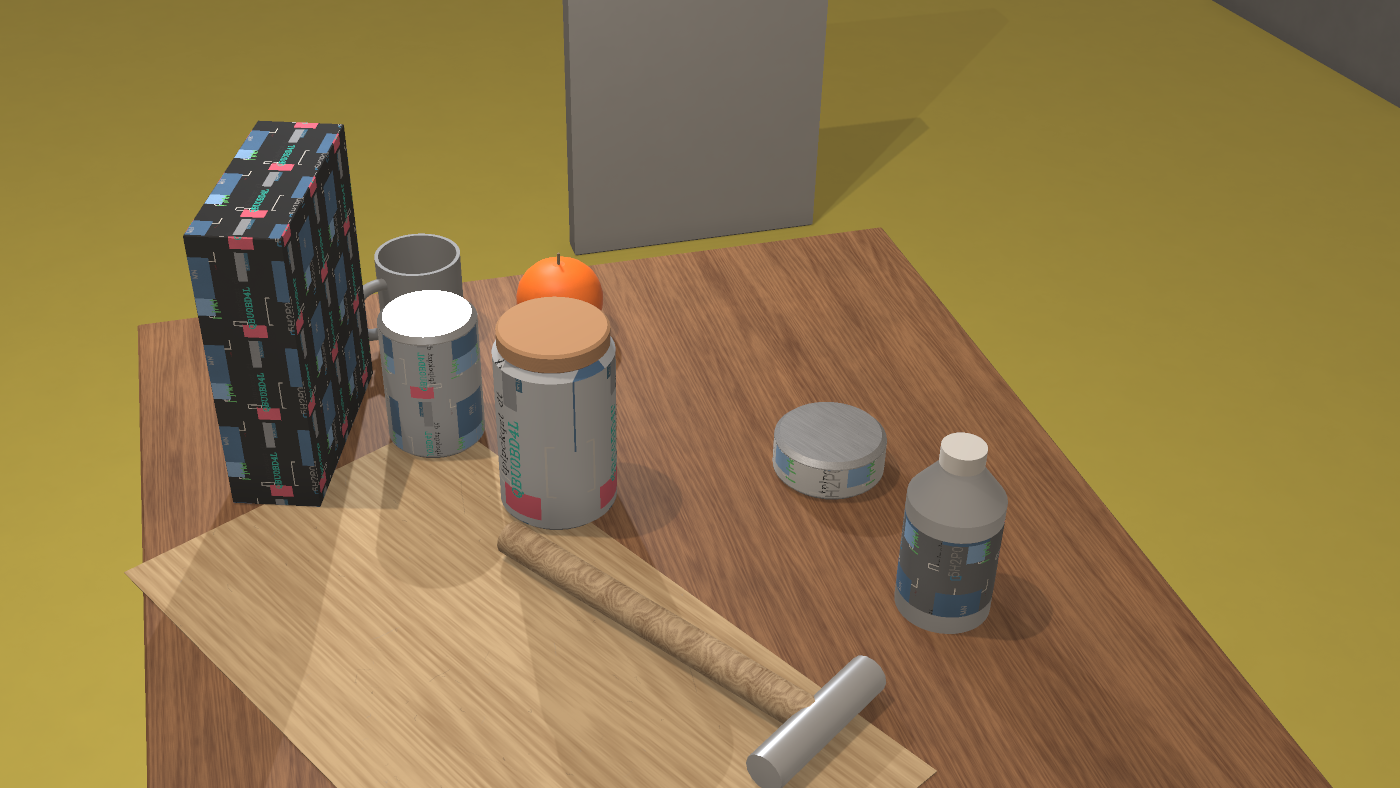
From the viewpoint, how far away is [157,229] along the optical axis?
2813 millimetres

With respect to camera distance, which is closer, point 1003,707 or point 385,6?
point 1003,707

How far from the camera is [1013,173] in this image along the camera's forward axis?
3.065 metres

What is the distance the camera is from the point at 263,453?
1132 mm

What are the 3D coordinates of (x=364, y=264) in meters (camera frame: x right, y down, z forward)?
(-0.579, -0.223, 2.728)

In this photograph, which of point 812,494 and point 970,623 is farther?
point 812,494

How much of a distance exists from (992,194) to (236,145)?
1.468 metres

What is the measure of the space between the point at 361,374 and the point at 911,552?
48.0 cm

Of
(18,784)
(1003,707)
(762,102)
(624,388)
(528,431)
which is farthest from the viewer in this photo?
(762,102)

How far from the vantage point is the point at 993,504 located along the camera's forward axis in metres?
1.019

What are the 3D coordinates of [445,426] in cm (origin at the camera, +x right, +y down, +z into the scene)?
(-19.2, 2.4, 119.0)

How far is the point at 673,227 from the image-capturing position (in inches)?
109.86

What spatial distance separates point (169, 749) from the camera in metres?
0.966

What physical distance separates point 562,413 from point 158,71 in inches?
103.36

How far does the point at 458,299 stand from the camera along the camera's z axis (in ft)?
3.906

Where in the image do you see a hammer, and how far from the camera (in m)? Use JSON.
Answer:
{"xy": [712, 659], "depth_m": 1.006}

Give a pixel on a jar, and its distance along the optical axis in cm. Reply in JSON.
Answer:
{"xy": [555, 412], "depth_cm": 107.6}

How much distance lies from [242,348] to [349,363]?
14.8 cm

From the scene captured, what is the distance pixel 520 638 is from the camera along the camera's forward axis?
1.050 meters
